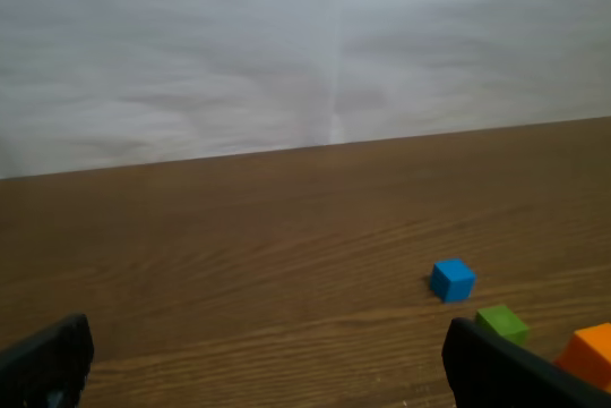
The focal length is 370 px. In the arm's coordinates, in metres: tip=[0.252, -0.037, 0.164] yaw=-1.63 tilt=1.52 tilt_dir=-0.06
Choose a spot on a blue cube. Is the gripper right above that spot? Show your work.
Blue cube: at (453, 279)
Where the gripper would land: below the picture
Error right in the picture ≈ 0.153 m
Error up in the picture ≈ 0.192 m
Picture right, in the arm's axes = (cos(yaw), sin(yaw)) = (cos(-1.63), sin(-1.63)) = (-0.059, -0.998)
Picture up, in the arm's axes = (-sin(yaw), cos(yaw)) = (0.998, -0.059)
Move = error right * picture right + error up * picture up = 0.153 * (-0.059, -0.998) + 0.192 * (0.998, -0.059) = (0.183, -0.164) m
Target = tip + move = (0.252, -0.037) + (0.183, -0.164) = (0.435, -0.201) m
Distance to move = sqrt(0.183^2 + (-0.164)^2) = 0.246 m
Lined up (within 0.02 m)? 0.246 >= 0.02, so no
